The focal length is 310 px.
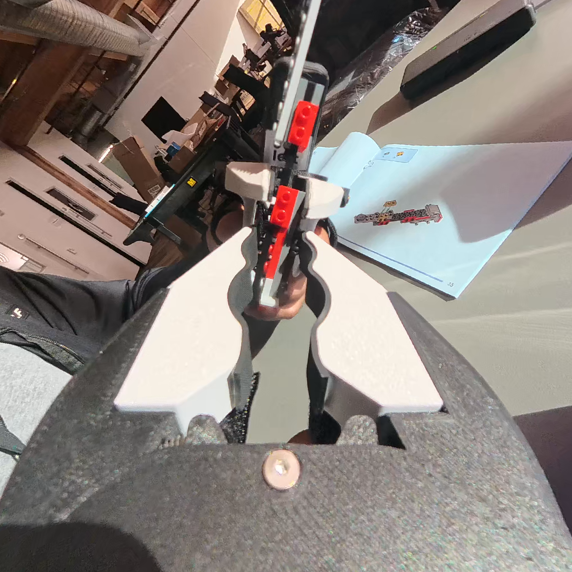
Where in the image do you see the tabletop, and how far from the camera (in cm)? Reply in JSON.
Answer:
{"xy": [510, 321], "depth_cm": 16.5}

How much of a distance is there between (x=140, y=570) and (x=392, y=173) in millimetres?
330

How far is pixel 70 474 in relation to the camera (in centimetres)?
5.5

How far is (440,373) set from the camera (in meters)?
0.07

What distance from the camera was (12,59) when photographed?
166.13 inches

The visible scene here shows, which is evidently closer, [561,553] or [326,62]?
[561,553]

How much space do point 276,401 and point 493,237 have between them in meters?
0.20

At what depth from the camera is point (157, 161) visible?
2.56 metres

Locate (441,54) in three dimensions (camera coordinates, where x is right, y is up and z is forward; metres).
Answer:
(0.175, 0.261, 0.324)

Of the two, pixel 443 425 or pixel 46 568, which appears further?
pixel 443 425

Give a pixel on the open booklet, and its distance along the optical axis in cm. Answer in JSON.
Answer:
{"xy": [443, 206], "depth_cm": 23.7}

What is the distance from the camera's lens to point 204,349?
7.7 cm

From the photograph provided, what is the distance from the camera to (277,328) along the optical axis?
1.015 ft

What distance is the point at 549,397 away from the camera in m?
0.14

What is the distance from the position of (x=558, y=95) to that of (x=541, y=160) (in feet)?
0.22

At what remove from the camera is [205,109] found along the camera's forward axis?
3700 mm

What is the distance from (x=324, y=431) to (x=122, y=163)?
9.013 feet

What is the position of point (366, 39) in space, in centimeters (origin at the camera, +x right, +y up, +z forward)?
(29.8, 91.5, 105.7)

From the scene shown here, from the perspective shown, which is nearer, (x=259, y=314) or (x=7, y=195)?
(x=259, y=314)
